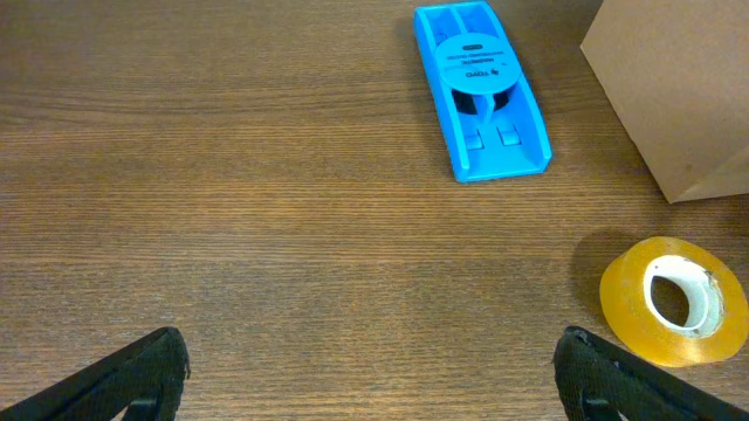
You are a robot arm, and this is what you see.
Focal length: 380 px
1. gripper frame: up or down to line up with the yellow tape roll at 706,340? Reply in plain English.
It's down in the gripper's frame.
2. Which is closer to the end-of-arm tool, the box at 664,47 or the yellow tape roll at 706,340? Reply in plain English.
I'd say the yellow tape roll.
